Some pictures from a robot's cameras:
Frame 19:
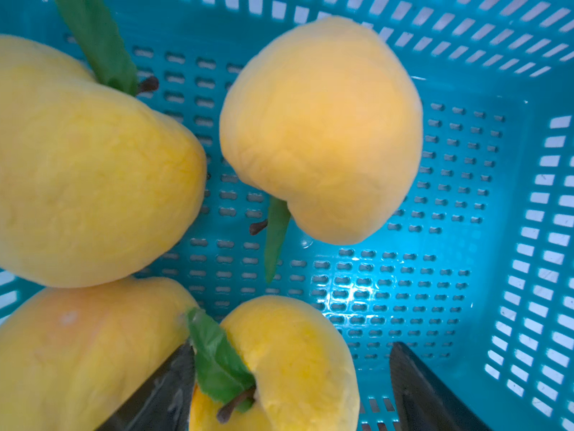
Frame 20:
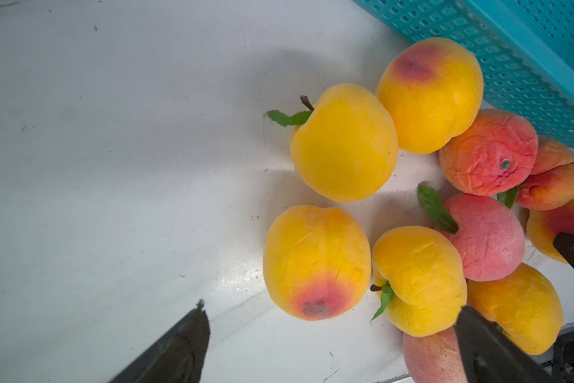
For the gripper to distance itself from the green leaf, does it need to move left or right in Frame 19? Right
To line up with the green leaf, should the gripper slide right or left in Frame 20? Right
